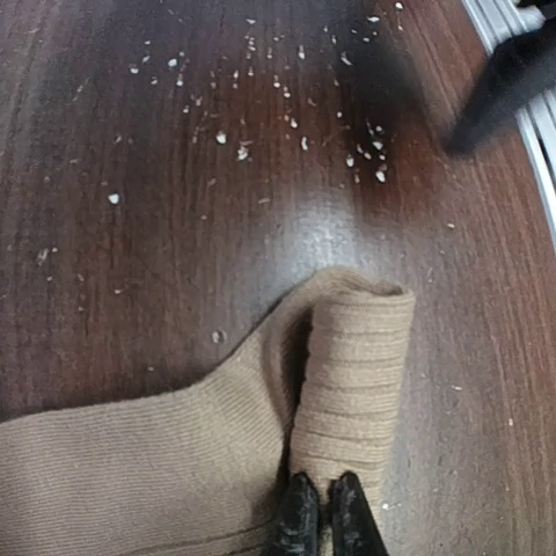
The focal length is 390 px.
(1) Right or left: which way to slide the gripper toward the tan-brown ribbed sock?
Solution: Confirmed: left.
(2) Vertical misalignment, gripper frame, to the tan-brown ribbed sock: how much and which way, in mm?
Solution: 5 millimeters up in the wrist view.
